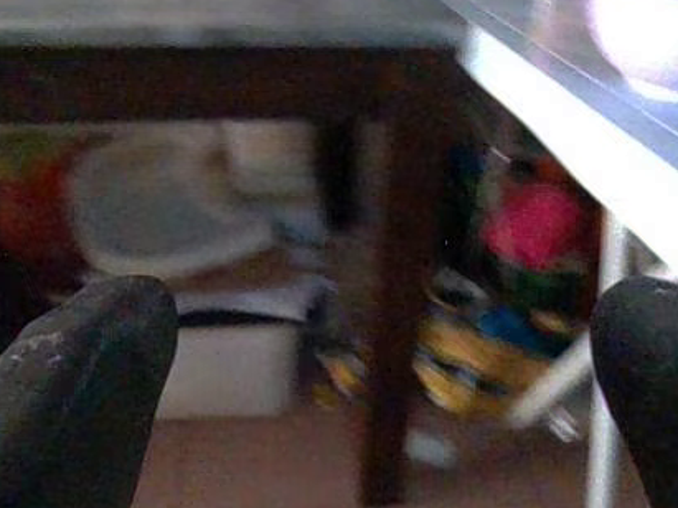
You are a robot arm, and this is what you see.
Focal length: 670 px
The estimated depth of the point at <84, 225> from the camera is 104.3 cm.
The point at <20, 380> is at a depth of 6.7 cm.
From where the picture was taken, the point at <659, 342> is about 8.2 cm away.
The depth at the point at <152, 314> is 9.1 cm.
The camera is separated from the point at <469, 20> by 58.7 cm.
The segment joining the point at <20, 380> and the point at <617, 112> has a length of 37.8 cm.
